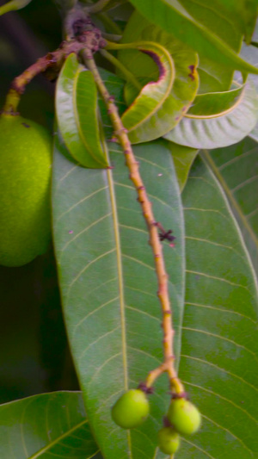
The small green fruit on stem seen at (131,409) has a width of 0.014 m.
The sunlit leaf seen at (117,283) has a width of 0.053 m.
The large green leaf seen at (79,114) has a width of 0.018 m.
